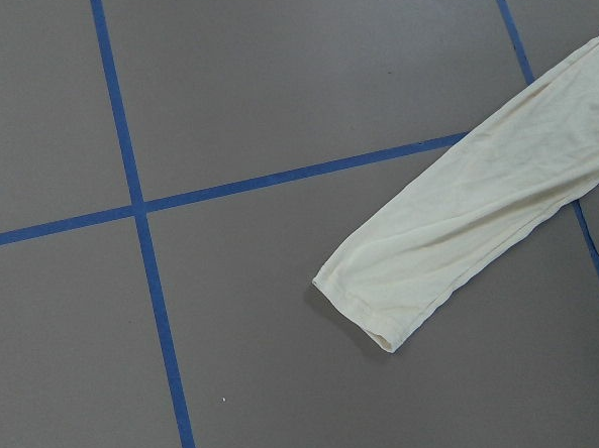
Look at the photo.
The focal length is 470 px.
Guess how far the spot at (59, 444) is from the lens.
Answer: 0.360 metres
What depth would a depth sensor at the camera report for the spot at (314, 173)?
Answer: 0.430 metres
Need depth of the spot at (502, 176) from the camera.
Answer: 0.449 metres
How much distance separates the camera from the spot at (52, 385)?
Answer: 0.367 metres
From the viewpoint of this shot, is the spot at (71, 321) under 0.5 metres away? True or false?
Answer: true
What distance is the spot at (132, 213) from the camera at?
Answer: 0.401 metres
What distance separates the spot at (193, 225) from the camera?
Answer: 0.406 metres
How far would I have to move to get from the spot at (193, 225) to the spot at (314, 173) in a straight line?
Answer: 0.119 metres
